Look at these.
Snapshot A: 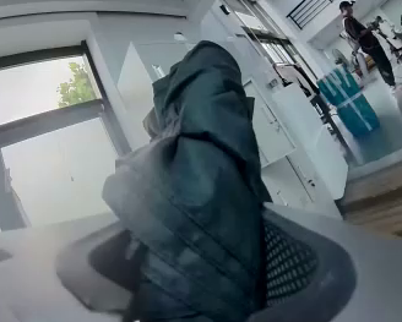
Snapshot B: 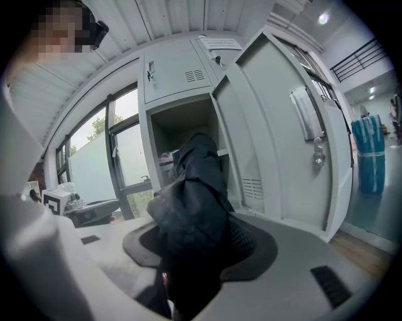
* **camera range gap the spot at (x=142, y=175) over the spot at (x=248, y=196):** 0.7m.
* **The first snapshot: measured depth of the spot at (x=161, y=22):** 1.5m.
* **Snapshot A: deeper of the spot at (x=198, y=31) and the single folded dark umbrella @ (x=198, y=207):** The spot at (x=198, y=31).
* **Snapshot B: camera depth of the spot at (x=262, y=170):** 0.2m.
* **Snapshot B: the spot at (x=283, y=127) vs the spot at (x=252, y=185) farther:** The spot at (x=252, y=185).
